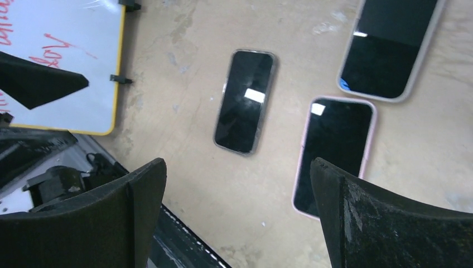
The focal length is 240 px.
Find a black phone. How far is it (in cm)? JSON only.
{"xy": [247, 86], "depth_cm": 35.5}
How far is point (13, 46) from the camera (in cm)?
43.9
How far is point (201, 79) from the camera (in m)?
0.413
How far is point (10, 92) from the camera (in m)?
0.249
